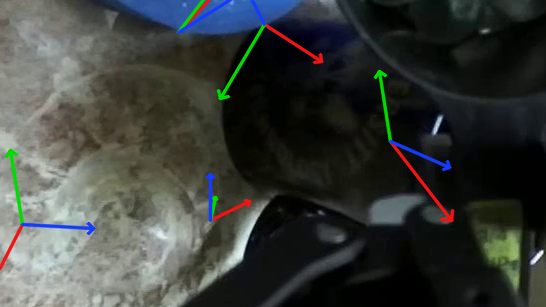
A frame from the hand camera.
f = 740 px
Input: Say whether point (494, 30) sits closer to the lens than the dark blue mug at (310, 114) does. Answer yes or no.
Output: Yes
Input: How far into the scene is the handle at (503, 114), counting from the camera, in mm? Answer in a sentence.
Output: The handle at (503, 114) sits about 155 millimeters away.
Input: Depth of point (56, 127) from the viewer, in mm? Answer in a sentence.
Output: The camera is 230 millimeters from point (56, 127).
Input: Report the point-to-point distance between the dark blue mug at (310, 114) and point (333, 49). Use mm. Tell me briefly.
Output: Close to 22 millimeters.
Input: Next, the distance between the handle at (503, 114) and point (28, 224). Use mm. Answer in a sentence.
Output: The distance is about 148 millimeters.
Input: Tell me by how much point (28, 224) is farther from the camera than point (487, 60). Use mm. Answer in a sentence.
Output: Point (28, 224) is 63 millimeters farther back.
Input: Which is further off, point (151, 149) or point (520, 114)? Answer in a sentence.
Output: I think point (151, 149).
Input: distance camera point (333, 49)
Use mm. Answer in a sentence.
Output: I'd estimate 227 millimeters.
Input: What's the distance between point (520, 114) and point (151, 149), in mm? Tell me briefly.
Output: About 133 millimeters.
